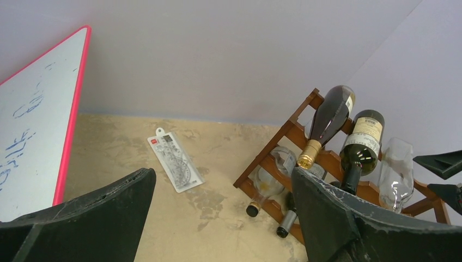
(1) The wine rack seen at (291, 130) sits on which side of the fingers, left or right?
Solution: Right.
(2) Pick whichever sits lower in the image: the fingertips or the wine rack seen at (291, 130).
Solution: The fingertips.
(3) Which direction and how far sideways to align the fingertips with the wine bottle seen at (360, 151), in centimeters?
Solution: Right by 26.9 centimeters.
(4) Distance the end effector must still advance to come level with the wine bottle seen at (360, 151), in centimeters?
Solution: 21.6 centimeters.
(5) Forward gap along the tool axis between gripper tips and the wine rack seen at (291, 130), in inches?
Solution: 9.9 inches.
